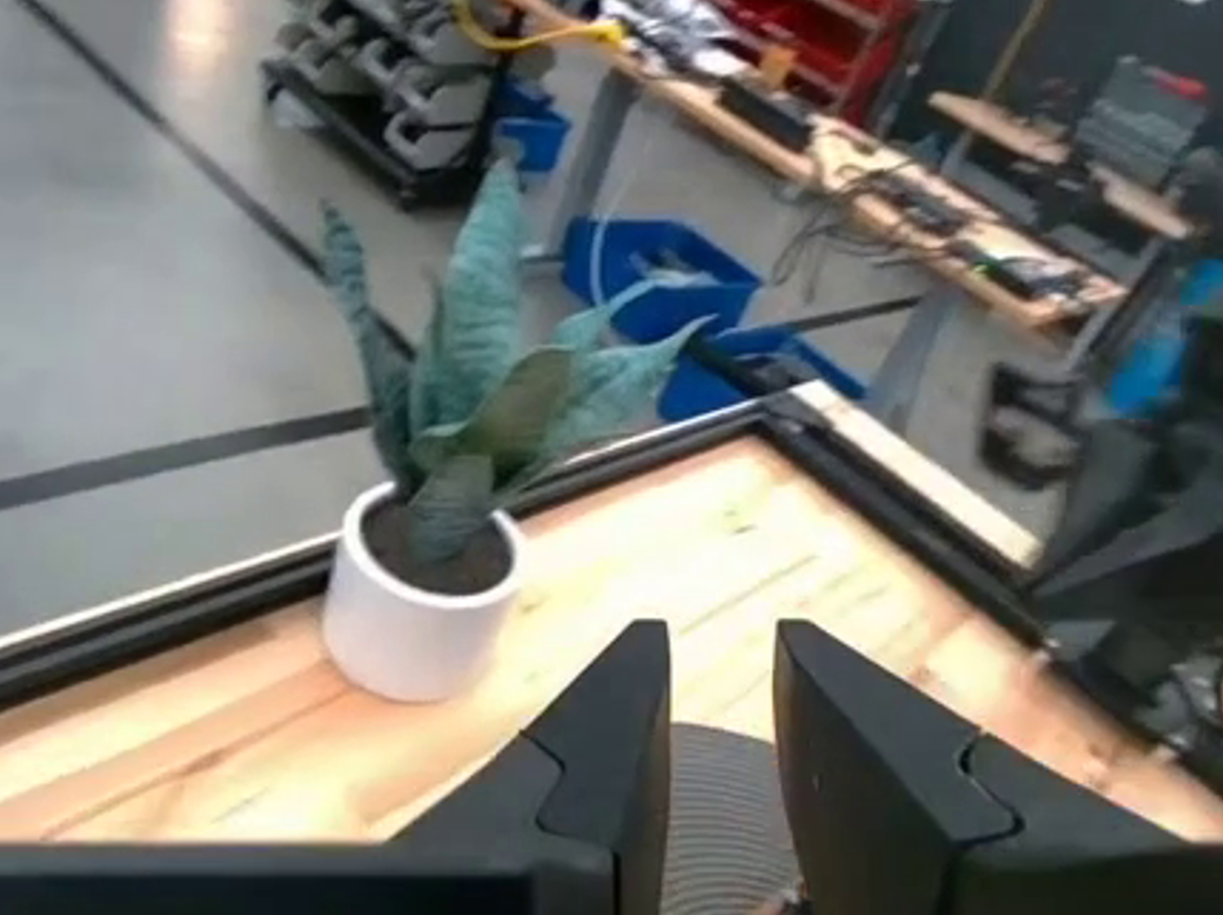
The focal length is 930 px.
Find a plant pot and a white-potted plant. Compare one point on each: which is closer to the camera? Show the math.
Plant pot: pixel (409, 637), depth ≈ 44.9 cm
White-potted plant: pixel (491, 409), depth ≈ 36.0 cm
Compare the depths: 36.0 < 44.9
Answer: white-potted plant
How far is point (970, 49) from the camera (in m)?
4.433
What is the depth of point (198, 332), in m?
2.114
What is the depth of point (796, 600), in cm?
67.7
